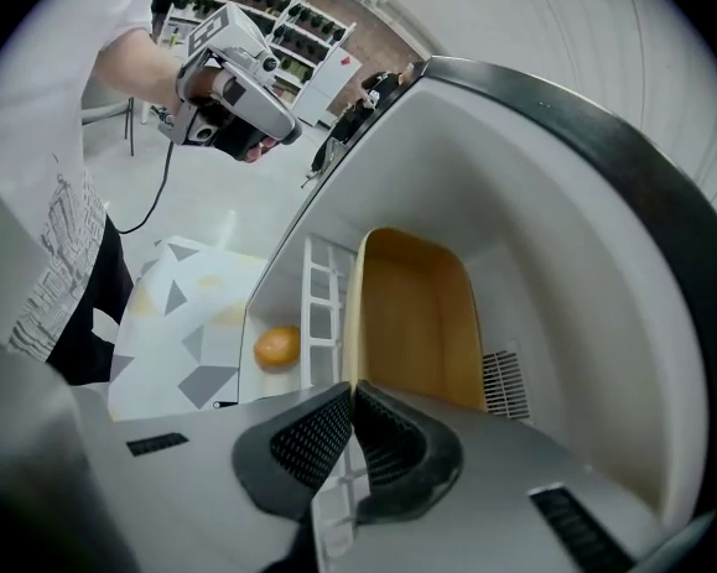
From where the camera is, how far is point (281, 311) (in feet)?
1.032

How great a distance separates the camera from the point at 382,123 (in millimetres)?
100

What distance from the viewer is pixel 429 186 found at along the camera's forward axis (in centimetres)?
13.6

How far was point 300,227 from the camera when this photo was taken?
0.174 metres

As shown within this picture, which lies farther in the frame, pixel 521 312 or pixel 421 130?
pixel 521 312

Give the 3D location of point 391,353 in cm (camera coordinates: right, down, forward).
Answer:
(2.8, 5.7, 15.2)

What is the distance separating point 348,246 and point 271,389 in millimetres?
297

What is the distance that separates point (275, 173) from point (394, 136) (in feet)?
7.419

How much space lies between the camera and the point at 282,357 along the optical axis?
298mm

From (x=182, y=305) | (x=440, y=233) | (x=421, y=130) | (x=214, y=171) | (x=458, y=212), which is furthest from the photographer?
(x=214, y=171)

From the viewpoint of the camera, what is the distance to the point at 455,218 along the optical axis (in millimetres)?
164

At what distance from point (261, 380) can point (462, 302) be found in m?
0.348

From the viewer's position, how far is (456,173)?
0.125 metres

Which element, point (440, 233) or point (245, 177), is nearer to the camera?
point (440, 233)

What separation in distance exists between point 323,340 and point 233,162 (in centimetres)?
227.9

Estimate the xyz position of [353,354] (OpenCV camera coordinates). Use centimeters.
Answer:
(-0.3, 4.3, 11.3)

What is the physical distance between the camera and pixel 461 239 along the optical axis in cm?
18.9

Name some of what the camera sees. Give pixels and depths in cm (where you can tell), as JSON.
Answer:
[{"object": "wire shelf", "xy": [322, 306]}, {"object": "yellow-tan container", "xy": [416, 324], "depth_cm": 16.4}]
